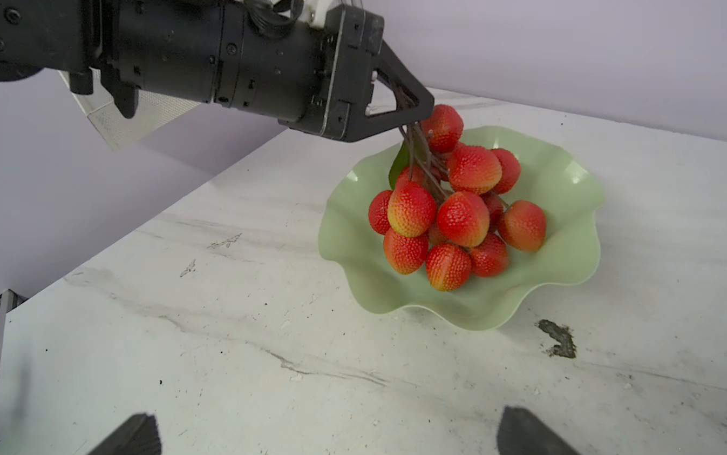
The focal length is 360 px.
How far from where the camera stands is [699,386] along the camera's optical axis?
25.0 cm

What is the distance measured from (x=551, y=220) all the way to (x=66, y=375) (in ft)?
1.648

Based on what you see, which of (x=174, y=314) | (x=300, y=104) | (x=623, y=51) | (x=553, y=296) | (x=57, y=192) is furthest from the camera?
(x=57, y=192)

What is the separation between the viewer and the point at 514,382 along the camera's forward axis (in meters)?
0.273

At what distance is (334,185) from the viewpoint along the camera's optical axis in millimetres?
496

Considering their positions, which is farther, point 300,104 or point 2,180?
point 2,180

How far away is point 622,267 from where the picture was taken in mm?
318

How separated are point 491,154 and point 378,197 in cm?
10.2

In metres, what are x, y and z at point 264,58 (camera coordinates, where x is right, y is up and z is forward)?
(-0.056, 0.088, 0.196)

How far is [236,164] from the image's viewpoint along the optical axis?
67.3cm

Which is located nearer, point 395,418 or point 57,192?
point 395,418

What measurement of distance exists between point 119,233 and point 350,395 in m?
0.517

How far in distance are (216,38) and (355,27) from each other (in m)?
0.074

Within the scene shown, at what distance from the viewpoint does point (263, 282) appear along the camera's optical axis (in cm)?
39.6

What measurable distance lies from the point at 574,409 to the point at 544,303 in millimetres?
78

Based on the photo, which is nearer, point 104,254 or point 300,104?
point 300,104

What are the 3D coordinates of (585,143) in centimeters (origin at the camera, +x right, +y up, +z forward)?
(24.3, 8.8, 43.3)

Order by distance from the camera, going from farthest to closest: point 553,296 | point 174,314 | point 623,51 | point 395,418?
point 623,51 → point 174,314 → point 553,296 → point 395,418

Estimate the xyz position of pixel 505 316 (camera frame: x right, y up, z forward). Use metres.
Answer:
(0.087, -0.052, 0.241)

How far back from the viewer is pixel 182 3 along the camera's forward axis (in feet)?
0.573

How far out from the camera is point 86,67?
0.505 feet

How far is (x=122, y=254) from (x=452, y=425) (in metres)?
0.489

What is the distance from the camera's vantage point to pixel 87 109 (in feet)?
1.266
